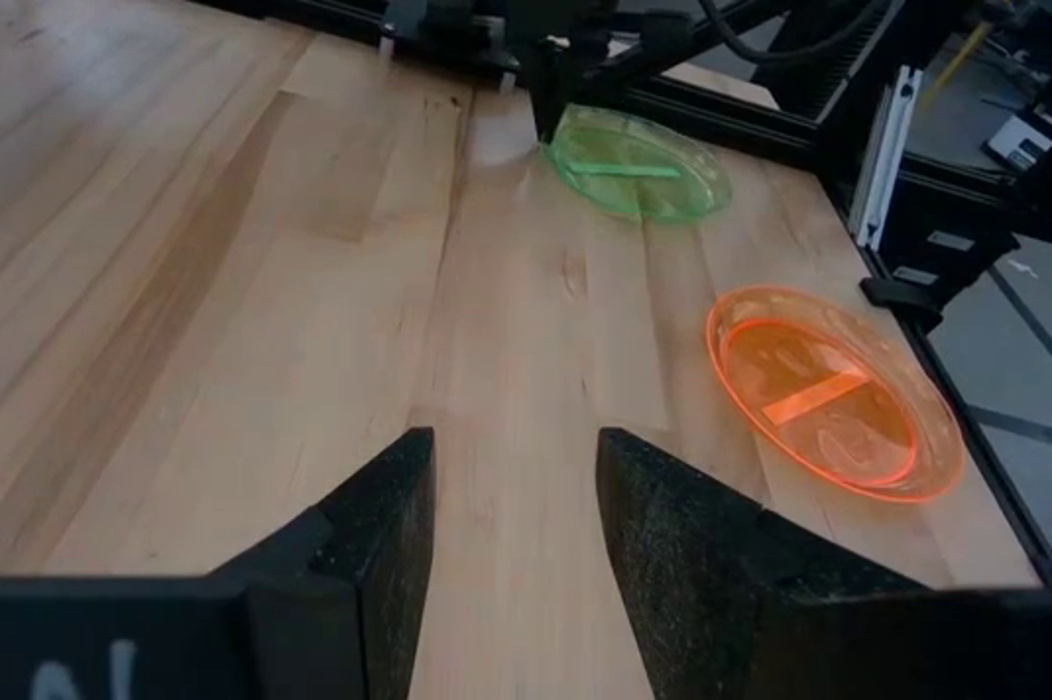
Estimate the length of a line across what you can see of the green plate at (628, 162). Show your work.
Physical size: about 15.2 cm
Opposite edges: (554, 142), (729, 200)
Size in pixels = sqrt((729 - 554)^2 + (200 - 142)^2) = 184 px
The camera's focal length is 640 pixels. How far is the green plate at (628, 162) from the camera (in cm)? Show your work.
Depth = focal length * physical size / size in pixels = 640 * 15.2 / 184 = 52.9 cm
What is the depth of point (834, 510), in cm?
32.3
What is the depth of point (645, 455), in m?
0.093
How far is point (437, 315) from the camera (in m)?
0.346
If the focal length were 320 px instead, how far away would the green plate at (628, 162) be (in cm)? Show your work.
Depth = focal length * physical size / size in pixels = 320 * 15.2 / 184 = 26.4 cm
